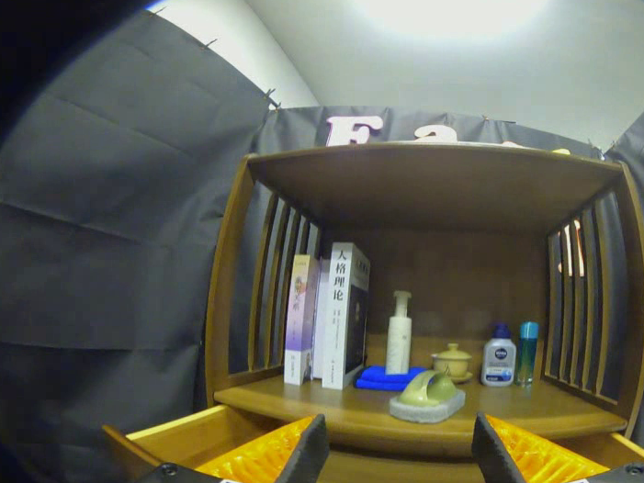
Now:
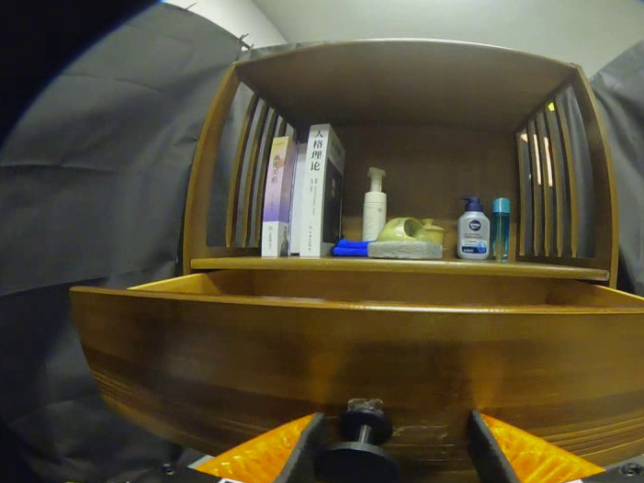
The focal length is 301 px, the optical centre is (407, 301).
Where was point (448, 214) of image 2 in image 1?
[475, 331]
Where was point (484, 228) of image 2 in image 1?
[510, 356]
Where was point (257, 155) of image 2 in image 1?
[279, 264]
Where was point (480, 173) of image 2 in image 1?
[509, 284]
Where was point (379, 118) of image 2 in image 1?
[407, 224]
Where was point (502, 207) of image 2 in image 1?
[529, 332]
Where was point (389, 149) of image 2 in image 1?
[417, 258]
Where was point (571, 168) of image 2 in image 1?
[606, 299]
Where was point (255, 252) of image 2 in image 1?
[278, 375]
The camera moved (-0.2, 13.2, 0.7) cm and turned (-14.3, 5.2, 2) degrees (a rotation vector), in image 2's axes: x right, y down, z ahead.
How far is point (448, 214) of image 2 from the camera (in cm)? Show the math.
In image 1: (475, 331)
Lens distortion: too large to triangulate
Depth by eye ≈ 64.5 cm
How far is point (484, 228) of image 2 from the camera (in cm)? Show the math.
In image 1: (510, 356)
Lens distortion: too large to triangulate
Depth by eye ≈ 55.5 cm
